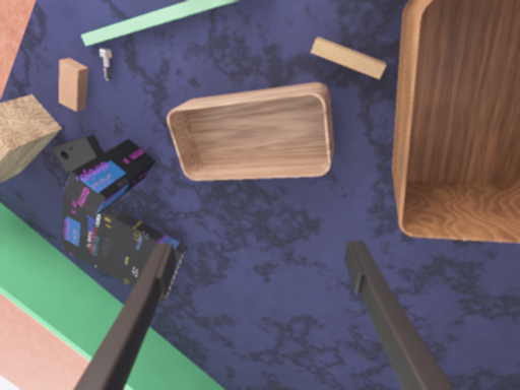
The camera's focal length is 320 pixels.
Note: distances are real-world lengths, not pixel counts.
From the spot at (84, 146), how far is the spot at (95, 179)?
About 0.112 m.

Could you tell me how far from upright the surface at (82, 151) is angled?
About 90 degrees.

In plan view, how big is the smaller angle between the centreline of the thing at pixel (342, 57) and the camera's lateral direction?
About 17 degrees.

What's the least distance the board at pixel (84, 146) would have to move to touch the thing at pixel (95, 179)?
About 0.022 m.

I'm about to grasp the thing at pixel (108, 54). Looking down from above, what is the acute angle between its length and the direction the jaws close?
About 79 degrees.

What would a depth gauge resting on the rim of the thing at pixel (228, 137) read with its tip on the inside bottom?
About 0.042 m.

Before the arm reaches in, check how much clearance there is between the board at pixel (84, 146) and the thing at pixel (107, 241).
About 0.035 m.

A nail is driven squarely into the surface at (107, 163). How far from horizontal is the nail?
About 0 degrees.

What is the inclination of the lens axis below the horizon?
About 55 degrees.

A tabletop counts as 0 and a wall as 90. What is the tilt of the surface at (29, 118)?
About 90 degrees.

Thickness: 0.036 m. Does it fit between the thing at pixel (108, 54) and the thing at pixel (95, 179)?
Yes.

